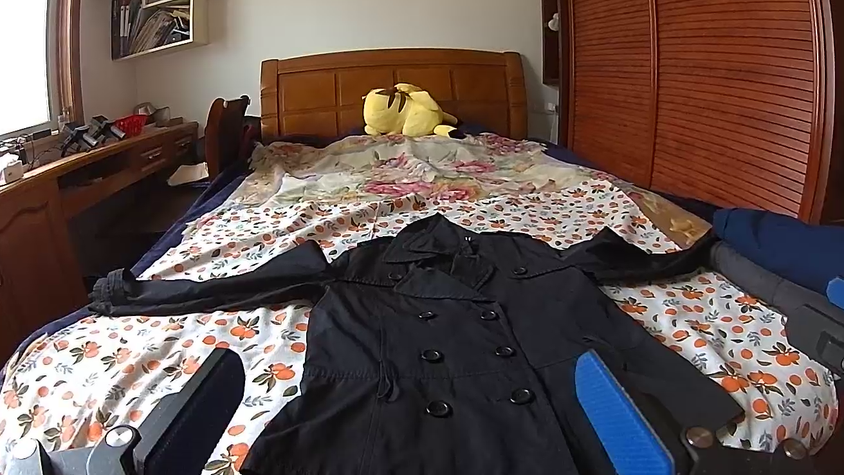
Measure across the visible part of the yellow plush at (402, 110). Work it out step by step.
Physical span ≈ 38.2 cm
Edges: (362, 110), (444, 110)
Span in pixels = 444 − 362 = 82 px
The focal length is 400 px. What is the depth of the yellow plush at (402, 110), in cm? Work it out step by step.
Depth = focal length × physical span ÷ span in pixels = 400 × 38.2 ÷ 82 = 186.3 cm
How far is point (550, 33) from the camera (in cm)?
185.9
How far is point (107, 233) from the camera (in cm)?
114.0
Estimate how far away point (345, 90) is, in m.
1.864
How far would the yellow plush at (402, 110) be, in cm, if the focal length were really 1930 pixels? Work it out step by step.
Depth = focal length × physical span ÷ span in pixels = 1930 × 38.2 ÷ 82 = 899.1 cm
